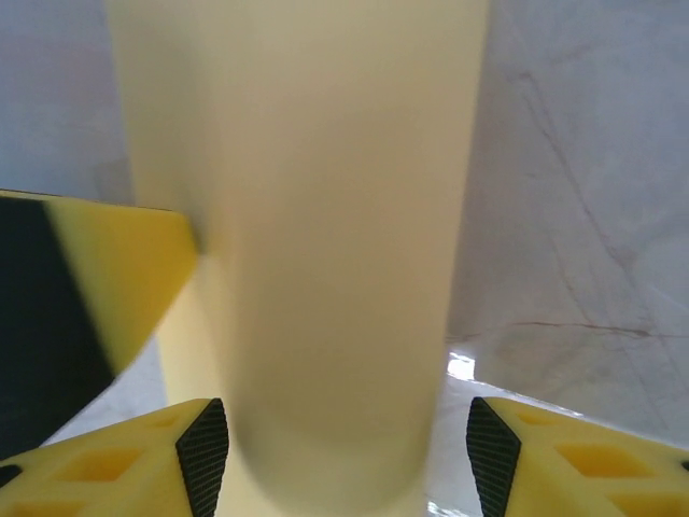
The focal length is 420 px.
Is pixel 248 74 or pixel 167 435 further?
pixel 248 74

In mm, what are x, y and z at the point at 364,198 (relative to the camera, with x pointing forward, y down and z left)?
(100, -15, -6)

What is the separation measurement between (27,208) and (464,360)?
0.10m

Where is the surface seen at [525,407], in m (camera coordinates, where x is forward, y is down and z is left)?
(0.081, 0.028, -0.036)

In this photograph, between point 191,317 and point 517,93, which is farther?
point 191,317

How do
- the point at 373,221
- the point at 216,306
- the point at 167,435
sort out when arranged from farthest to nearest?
the point at 216,306
the point at 373,221
the point at 167,435

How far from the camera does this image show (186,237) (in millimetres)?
115

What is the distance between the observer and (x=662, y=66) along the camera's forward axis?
0.244ft

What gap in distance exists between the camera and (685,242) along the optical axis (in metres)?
0.08

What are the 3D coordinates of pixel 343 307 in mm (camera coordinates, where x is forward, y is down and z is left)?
(111, 12, -1)

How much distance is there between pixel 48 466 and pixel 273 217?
6.9cm

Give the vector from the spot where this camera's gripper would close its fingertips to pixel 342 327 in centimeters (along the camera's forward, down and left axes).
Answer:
(2.0, -1.7, 0.1)

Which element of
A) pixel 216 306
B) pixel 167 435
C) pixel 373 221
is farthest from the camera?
pixel 216 306

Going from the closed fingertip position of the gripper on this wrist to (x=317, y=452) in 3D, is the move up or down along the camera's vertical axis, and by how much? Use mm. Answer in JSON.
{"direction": "down", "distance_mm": 24}

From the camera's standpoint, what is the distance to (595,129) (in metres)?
0.08

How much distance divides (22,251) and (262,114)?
0.06 m

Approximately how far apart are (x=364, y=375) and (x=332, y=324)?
0.054ft

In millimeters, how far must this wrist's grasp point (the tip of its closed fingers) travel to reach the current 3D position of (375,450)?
35

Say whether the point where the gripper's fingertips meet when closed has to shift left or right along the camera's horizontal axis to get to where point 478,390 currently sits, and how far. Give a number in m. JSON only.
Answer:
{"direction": "right", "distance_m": 0.033}

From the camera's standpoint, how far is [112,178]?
4.93 inches

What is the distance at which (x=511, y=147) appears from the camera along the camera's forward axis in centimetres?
8.6

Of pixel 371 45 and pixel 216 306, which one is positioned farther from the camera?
pixel 216 306

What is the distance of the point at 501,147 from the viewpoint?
3.42 inches

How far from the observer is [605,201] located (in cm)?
8.3

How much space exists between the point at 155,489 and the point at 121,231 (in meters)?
0.05

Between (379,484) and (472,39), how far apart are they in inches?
4.64

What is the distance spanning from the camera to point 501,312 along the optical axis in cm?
9.7
